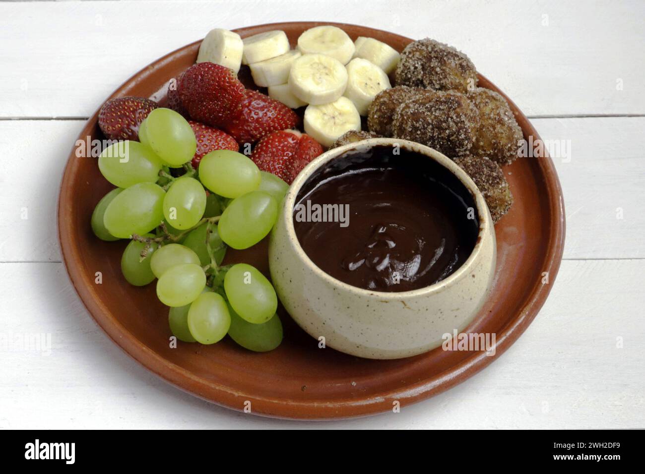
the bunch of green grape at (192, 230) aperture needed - 82 mm
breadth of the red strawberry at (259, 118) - 24 mm
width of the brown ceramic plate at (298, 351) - 215 mm
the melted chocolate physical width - 81 mm
